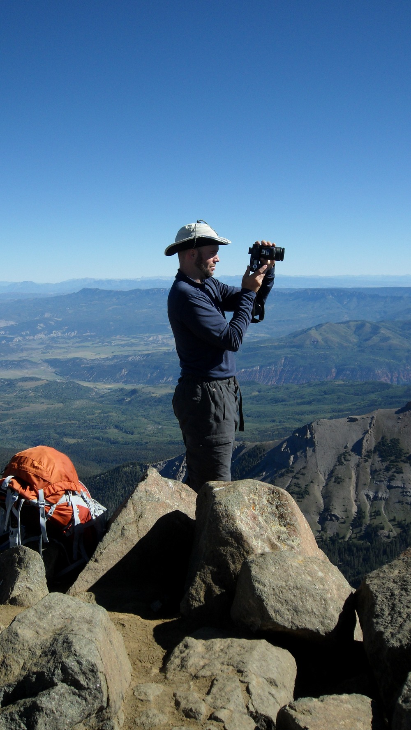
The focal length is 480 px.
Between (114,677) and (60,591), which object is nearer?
(114,677)

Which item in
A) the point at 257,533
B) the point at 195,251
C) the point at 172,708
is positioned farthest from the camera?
the point at 195,251

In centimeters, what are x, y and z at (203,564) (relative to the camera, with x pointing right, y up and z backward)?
(-2, -240, -579)

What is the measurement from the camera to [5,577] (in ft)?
20.1

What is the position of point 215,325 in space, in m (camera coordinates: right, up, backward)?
(0.14, 0.57, -6.92)

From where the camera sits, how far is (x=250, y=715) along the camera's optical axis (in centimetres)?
392

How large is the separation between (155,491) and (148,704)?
3910mm

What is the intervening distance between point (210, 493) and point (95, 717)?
309 cm

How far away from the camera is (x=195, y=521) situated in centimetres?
727

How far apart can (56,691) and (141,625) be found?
2.08 m

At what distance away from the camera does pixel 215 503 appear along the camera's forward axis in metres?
6.09

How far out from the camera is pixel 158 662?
4.79 metres

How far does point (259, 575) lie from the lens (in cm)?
512

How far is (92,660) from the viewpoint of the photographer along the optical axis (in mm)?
3818

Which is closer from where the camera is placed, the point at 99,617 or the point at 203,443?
the point at 99,617

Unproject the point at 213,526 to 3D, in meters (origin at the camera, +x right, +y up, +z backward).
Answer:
(0.10, -2.00, -5.93)

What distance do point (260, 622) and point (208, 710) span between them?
115 centimetres

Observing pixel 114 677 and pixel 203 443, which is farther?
pixel 203 443

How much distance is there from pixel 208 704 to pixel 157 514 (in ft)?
11.6

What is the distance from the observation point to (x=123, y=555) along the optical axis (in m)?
6.78

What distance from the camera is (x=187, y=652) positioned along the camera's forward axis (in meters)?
4.70

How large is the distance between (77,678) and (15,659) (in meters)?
0.68

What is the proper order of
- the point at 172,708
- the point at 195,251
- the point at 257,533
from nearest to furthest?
the point at 172,708 → the point at 257,533 → the point at 195,251
